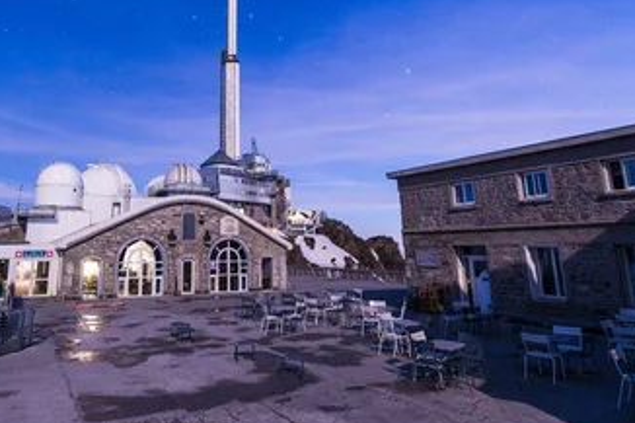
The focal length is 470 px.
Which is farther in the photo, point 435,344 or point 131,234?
point 131,234

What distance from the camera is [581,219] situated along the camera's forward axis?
58.8 feet

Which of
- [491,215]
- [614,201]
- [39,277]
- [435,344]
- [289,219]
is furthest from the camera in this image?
[289,219]

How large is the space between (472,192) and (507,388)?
11.5 m

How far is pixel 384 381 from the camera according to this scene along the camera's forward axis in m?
11.3

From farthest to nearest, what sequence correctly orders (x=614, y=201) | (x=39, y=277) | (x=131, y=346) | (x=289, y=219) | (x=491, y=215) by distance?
(x=289, y=219), (x=39, y=277), (x=491, y=215), (x=614, y=201), (x=131, y=346)

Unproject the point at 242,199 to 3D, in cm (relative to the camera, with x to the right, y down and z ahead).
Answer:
(-960, -153, 5677)

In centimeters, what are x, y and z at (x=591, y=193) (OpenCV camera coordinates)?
(879, -74, 1770)

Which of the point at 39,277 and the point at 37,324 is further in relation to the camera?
the point at 39,277

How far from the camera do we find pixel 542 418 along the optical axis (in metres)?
9.22

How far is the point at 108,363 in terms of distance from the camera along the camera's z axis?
12.2m

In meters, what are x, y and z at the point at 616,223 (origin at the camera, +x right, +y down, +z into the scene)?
(9.15, 0.21, 17.12)

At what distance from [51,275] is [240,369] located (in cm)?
2104

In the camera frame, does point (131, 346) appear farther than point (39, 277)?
No

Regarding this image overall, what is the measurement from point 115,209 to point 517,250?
30.6m

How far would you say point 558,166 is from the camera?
18.5m

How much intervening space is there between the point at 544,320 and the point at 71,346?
1583 cm

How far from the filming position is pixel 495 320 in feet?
62.5

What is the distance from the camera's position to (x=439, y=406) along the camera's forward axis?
9.72m

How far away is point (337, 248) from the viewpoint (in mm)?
64846

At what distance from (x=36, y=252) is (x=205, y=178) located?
30006 mm

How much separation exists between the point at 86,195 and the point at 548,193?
3234 cm

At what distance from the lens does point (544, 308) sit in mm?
18825
